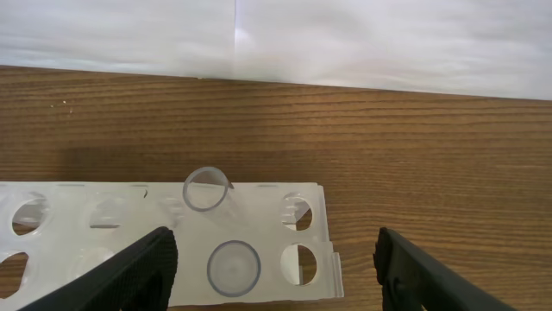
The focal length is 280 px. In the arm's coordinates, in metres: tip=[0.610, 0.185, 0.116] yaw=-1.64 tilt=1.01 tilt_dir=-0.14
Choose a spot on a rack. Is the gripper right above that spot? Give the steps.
Rack: at (258, 226)
Going straight down, the gripper lands at: (266, 261)
Offset right in the image ≈ -0.004 m
Offset up in the image ≈ 0.016 m
Image right, in the arm's axes = (cos(yaw), sin(yaw)) = (cos(-1.64), sin(-1.64)) = (-0.069, -0.998)
Image up, in the arm's axes = (-sin(yaw), cos(yaw)) = (0.998, -0.069)
Move = offset right × image right + offset up × image up = -0.004 × (-0.069, -0.998) + 0.016 × (0.998, -0.069) = (0.016, 0.003) m
New position = tip + move = (0.610, 0.185) + (0.016, 0.003) = (0.626, 0.188) m
Length of the move = √(0.016² + 0.003²) = 0.016 m
Lined up (within 0.02 m)? 0.016 < 0.02, so yes
